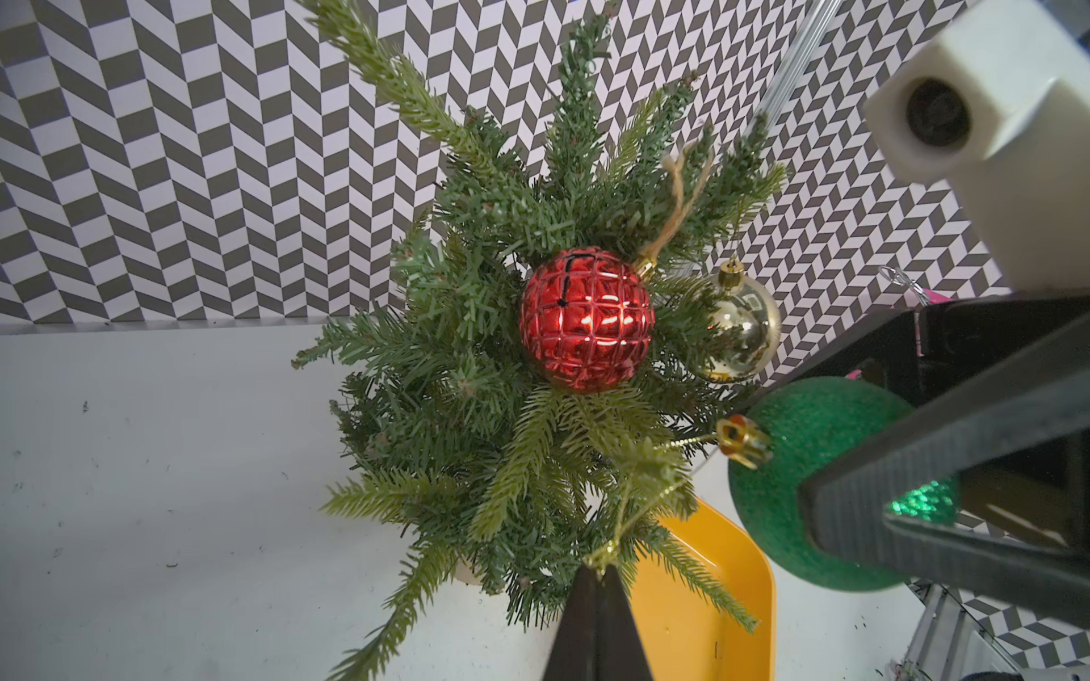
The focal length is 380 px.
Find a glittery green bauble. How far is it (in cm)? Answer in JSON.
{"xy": [785, 473], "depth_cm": 10.2}
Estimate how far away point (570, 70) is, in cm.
16.1
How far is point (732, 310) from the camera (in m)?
0.191
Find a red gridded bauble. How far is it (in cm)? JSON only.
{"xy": [587, 319], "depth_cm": 14.5}
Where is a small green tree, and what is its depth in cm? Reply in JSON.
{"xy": [472, 365], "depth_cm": 14.4}
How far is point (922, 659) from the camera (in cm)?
49.5
